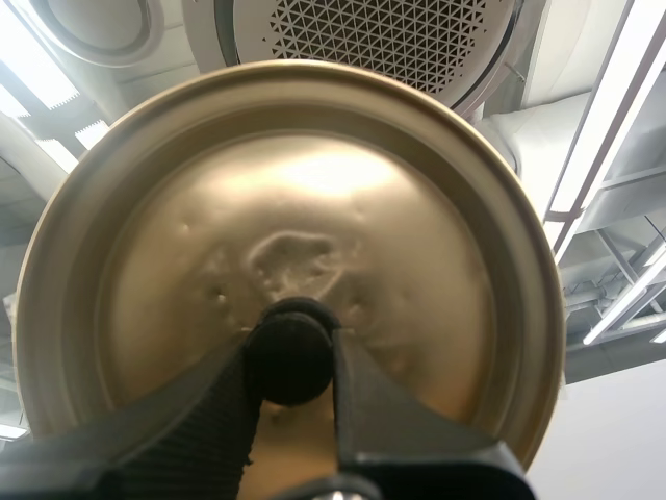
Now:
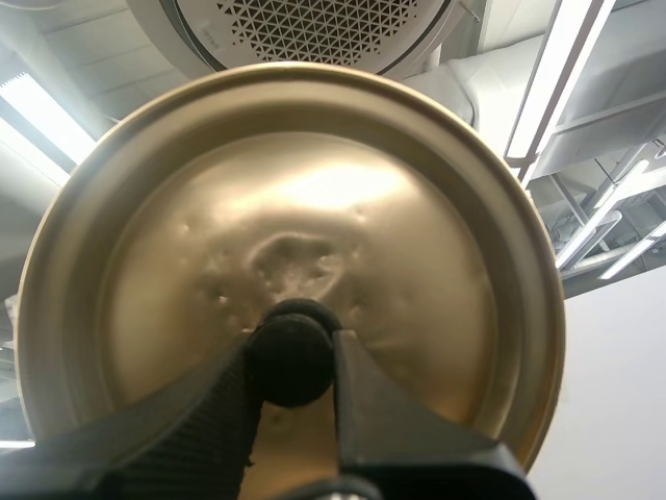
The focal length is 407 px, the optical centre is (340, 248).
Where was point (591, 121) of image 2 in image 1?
[640, 177]
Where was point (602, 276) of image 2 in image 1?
[654, 339]
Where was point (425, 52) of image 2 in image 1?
[469, 109]
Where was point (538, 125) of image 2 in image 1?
[584, 180]
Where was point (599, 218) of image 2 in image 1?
[651, 276]
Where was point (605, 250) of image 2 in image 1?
[657, 311]
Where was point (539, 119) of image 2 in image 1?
[585, 174]
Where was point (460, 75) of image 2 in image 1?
[503, 129]
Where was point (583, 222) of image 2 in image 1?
[632, 280]
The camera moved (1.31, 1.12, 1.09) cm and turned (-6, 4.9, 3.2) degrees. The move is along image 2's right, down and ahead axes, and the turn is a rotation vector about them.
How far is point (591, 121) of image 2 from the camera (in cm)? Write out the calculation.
Match in image 1: (640, 177)
Lens distortion: small
With the camera's turn undone = (640, 177) rotated by (6, -4.9, -3.2) degrees = (591, 122)
Disparity in y = 122 − 121 = 1 px, too small to triangulate
Depth ≈ 260.1 cm
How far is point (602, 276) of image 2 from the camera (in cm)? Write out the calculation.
Match in image 1: (654, 339)
Lens distortion: small
With the camera's turn undone = (654, 339) rotated by (6, -4.9, -3.2) degrees = (601, 276)
Disparity in x = 601 − 602 = -1 px, too small to triangulate
Depth ≈ 603.9 cm
